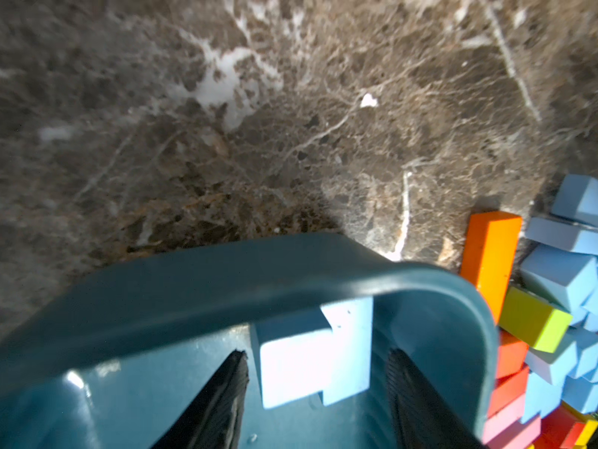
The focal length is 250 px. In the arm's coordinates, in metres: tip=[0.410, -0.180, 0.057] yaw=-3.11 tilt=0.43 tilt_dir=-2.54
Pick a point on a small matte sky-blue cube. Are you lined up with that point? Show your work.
Small matte sky-blue cube: pixel (559, 275)
Spot straight below the gripper: (309, 351)
Offset right in the image: about 0.191 m
Offset up in the image: about -0.008 m (measured parallel to the ground, though from here the point appears above the landing spot)
Image right, in the arm's axes = (cos(yaw), sin(yaw)) = (cos(-3.11), sin(-3.11)) = (-1.000, -0.032)
Image up, in the arm's axes = (-sin(yaw), cos(yaw)) = (0.032, -1.000)
Move = offset right * image right + offset up * image up = 0.191 * (-1.000, -0.032) + (-0.008) * (0.032, -1.000) = (-0.191, 0.002) m
New position = tip + move = (0.410, -0.180) + (-0.191, 0.002) = (0.219, -0.178) m
Distance to move = sqrt((-0.191)^2 + 0.002^2) = 0.191 m
Lined up (within 0.02 m)? 0.191 >= 0.02, so no
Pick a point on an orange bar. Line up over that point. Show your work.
Orange bar: pixel (495, 228)
Spot straight below the gripper: (309, 351)
Offset right in the image: about 0.126 m
Offset up in the image: about 0.029 m
Image right, in the arm's axes = (cos(yaw), sin(yaw)) = (cos(-3.11), sin(-3.11)) = (-1.000, -0.032)
Image up, in the arm's axes = (-sin(yaw), cos(yaw)) = (0.032, -1.000)
Move = offset right * image right + offset up * image up = 0.126 * (-1.000, -0.032) + 0.029 * (0.032, -1.000) = (-0.125, -0.033) m
New position = tip + move = (0.410, -0.180) + (-0.125, -0.033) = (0.285, -0.213) m
Distance to move = sqrt((-0.125)^2 + (-0.033)^2) = 0.129 m
Lined up before moving (within 0.02 m)? 0.129 >= 0.02, so no
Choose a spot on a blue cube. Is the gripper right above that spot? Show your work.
Blue cube: pixel (589, 201)
Spot straight below the gripper: (309, 351)
Offset right in the image: about 0.219 m
Offset up in the image: about 0.037 m
Image right, in the arm's axes = (cos(yaw), sin(yaw)) = (cos(-3.11), sin(-3.11)) = (-1.000, -0.032)
Image up, in the arm's axes = (-sin(yaw), cos(yaw)) = (0.032, -1.000)
Move = offset right * image right + offset up * image up = 0.219 * (-1.000, -0.032) + 0.037 * (0.032, -1.000) = (-0.218, -0.044) m
New position = tip + move = (0.410, -0.180) + (-0.218, -0.044) = (0.192, -0.224) m
Distance to move = sqrt((-0.218)^2 + (-0.044)^2) = 0.222 m
Lined up (within 0.02 m)? 0.222 >= 0.02, so no
